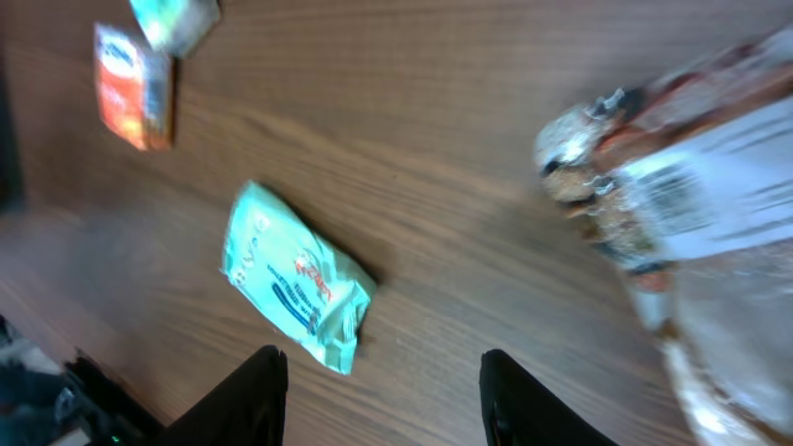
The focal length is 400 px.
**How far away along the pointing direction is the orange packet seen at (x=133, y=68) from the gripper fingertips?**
Roughly 0.221 metres

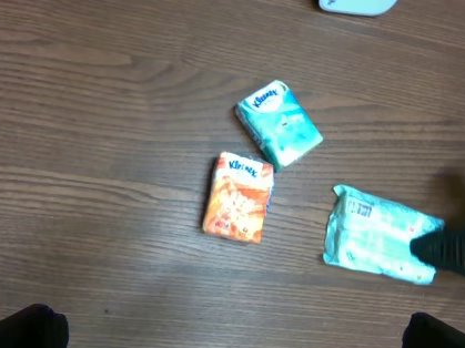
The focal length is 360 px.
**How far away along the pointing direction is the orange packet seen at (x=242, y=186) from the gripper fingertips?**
Roughly 0.221 metres

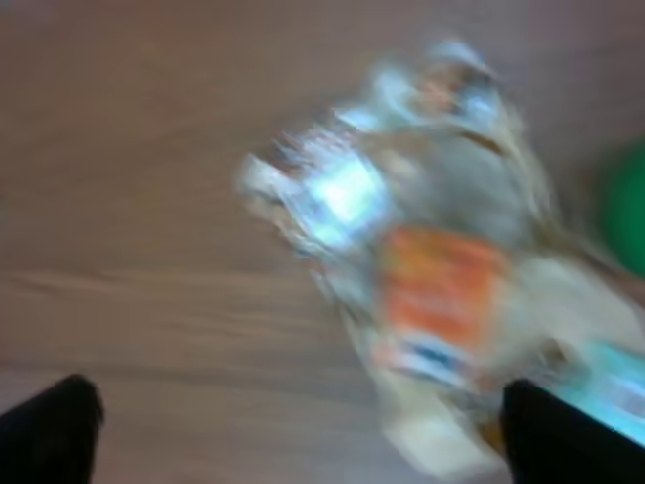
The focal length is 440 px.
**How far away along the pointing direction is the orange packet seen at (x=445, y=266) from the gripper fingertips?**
Roughly 0.107 metres

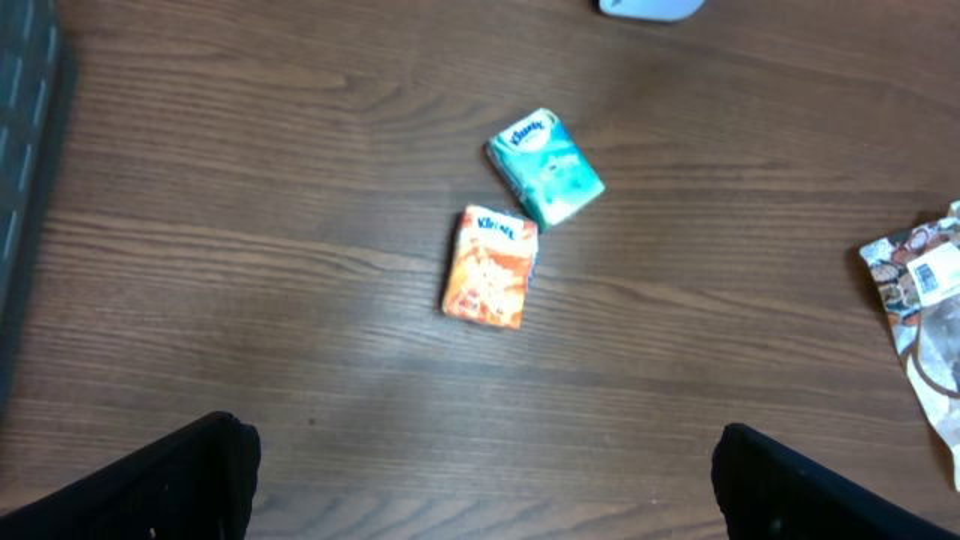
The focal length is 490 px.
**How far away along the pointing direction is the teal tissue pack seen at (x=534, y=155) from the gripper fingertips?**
Roughly 0.268 metres

